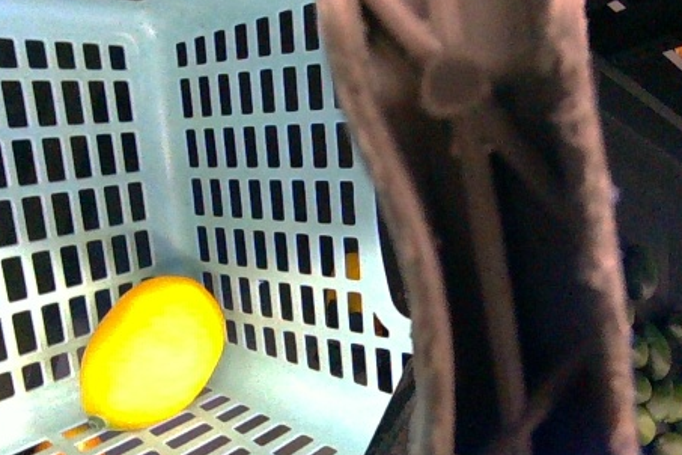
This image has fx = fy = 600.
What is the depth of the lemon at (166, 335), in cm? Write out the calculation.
Actual size ~ 8.0 cm
Endpoints: (103, 421), (203, 287)
Apparent size = sqrt((203 - 103)**2 + (421 - 287)**2) = 167 px
Depth = focal length * actual size / apparent size = 600 * 8.0 / 167 = 28.7 cm
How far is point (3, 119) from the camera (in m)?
0.270
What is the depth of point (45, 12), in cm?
28.0
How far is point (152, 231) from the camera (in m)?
0.332
